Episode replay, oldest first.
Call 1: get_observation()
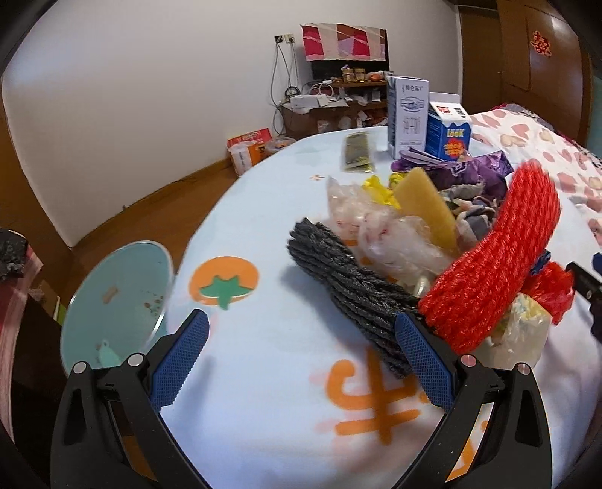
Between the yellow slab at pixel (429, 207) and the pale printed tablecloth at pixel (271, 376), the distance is 14.6 cm.
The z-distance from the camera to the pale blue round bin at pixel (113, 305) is 27.3 cm.
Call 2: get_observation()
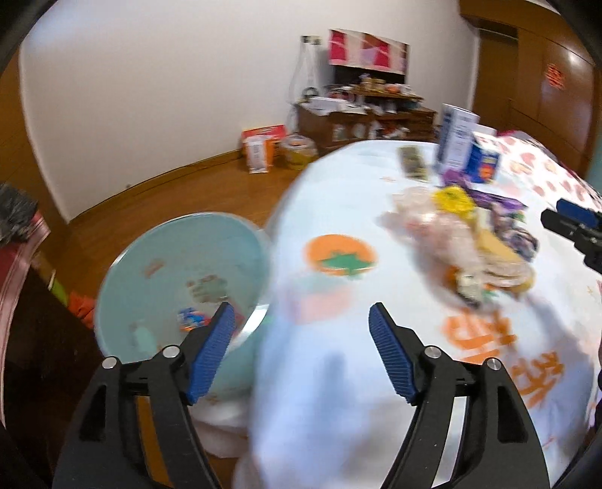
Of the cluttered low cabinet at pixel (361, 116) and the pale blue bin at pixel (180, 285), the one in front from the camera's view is the pale blue bin.
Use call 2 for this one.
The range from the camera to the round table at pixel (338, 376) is 13.7 cm.
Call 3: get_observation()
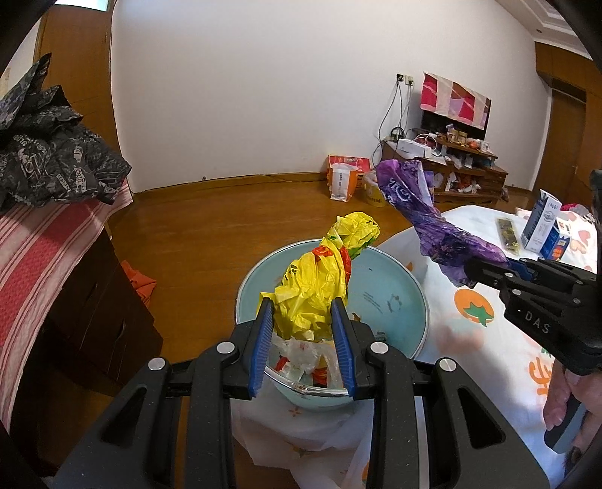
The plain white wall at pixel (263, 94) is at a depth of 150.3 cm.
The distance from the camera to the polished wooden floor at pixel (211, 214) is 156.6 cm.
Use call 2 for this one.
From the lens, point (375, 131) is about 179.9 cm away.
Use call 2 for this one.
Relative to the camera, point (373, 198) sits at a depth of 28.3 cm.
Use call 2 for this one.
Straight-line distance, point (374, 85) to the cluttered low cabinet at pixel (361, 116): 35.5 cm.
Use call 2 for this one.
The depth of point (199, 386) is 6.4 cm.
